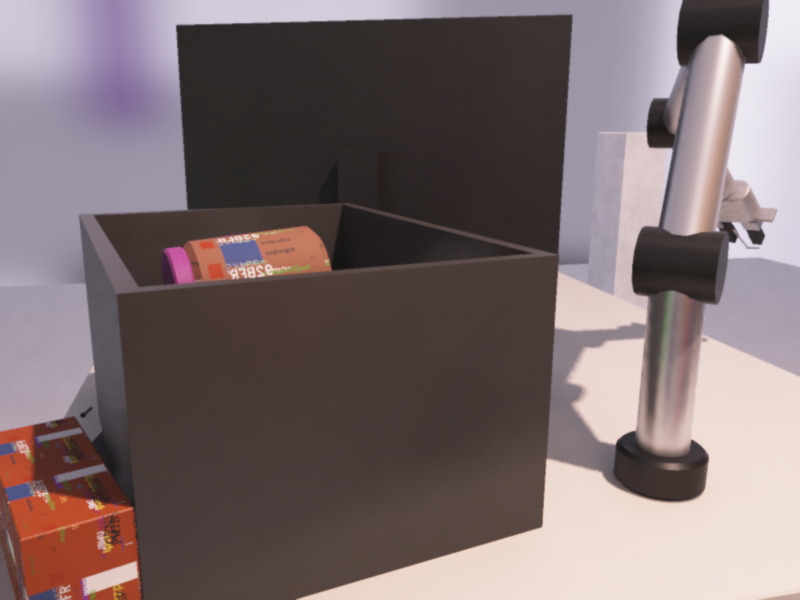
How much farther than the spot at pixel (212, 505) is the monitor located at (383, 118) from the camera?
approximately 0.518 metres
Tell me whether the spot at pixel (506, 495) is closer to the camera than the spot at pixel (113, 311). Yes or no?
no
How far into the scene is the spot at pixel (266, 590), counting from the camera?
approximately 0.464 metres
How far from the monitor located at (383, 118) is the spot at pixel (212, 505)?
approximately 0.644 metres
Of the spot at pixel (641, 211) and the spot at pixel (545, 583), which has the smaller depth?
the spot at pixel (545, 583)
